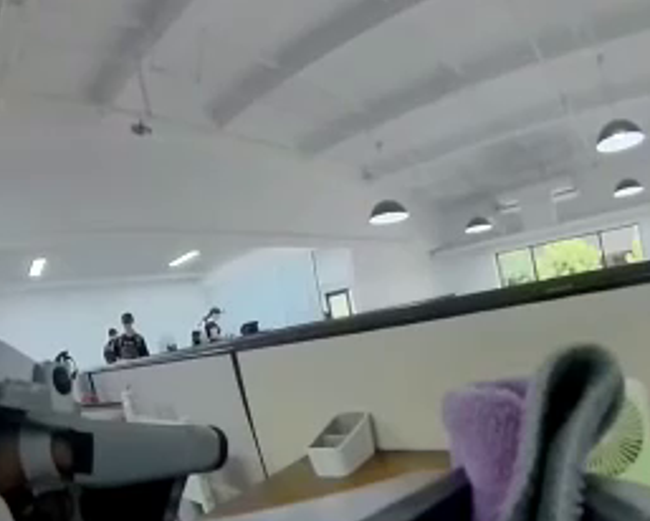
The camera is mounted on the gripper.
* **point (532, 221) depth estimate (m):** 5.31
* **point (378, 112)–point (532, 221) distance (m):** 2.86
* **range to point (608, 29) (m):** 2.95
